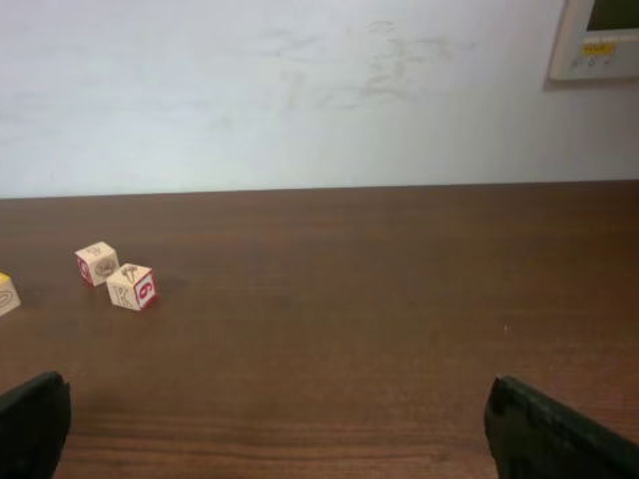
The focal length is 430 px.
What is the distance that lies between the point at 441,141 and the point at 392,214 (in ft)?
0.476

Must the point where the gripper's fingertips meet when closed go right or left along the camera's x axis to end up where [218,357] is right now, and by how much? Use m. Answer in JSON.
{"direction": "left", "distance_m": 0.071}

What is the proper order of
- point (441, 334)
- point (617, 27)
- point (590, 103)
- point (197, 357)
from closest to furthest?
point (197, 357)
point (441, 334)
point (617, 27)
point (590, 103)

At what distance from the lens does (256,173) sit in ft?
2.066

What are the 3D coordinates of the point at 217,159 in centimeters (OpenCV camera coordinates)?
(-14.8, -11.7, 61.3)

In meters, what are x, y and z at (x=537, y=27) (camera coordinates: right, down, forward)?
(0.270, -0.265, 0.564)

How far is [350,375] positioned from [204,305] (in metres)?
0.154

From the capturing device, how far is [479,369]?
1.115 feet

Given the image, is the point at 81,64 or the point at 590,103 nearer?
the point at 81,64

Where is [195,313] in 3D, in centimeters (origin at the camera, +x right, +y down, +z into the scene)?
(-11.5, 6.8, 38.8)

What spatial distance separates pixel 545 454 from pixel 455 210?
1.728ft

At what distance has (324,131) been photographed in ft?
1.992

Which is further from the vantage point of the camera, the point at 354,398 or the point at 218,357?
the point at 218,357

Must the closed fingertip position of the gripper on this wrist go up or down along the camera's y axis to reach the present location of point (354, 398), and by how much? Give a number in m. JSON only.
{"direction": "down", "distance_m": 0.078}

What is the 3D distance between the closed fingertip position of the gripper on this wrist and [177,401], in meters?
0.240

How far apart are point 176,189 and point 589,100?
1.927ft

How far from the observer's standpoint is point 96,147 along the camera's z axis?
58.9cm

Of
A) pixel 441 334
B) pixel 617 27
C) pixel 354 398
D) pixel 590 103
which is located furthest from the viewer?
pixel 590 103

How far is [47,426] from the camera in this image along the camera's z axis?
0.266 ft

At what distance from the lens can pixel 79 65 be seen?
536mm

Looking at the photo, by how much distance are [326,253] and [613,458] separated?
1.375 ft

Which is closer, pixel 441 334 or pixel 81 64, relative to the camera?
pixel 441 334

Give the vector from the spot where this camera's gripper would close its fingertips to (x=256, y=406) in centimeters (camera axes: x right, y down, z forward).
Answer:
(-3.5, 8.3, 20.6)

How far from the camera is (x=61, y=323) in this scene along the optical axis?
0.368 meters

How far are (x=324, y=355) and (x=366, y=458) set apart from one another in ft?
0.297

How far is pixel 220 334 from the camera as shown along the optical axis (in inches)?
14.33

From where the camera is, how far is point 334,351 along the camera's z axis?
0.351 m
